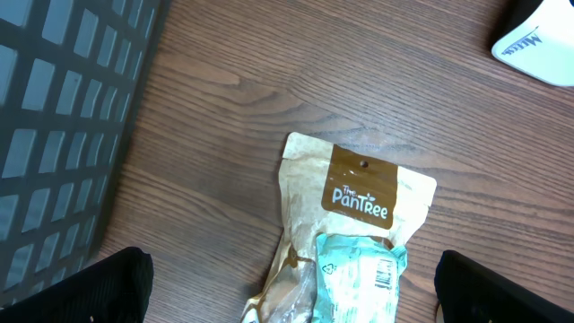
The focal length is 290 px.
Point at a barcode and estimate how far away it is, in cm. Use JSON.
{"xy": [383, 277], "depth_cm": 23.6}
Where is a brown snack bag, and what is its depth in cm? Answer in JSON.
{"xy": [352, 196], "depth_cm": 25.8}
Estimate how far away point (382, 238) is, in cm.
25.5
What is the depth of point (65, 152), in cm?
18.3
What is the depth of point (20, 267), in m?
0.173
